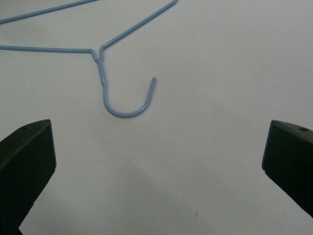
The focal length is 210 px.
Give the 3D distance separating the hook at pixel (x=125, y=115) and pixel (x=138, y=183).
6.7 cm
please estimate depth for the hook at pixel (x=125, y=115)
About 21.4 cm.
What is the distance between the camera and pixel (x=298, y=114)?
It's 21.9 cm away.
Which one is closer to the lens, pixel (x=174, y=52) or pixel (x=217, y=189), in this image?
Should be pixel (x=217, y=189).
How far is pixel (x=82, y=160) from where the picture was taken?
About 19.4 cm from the camera.
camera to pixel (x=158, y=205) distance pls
Depth: 17.8 cm.
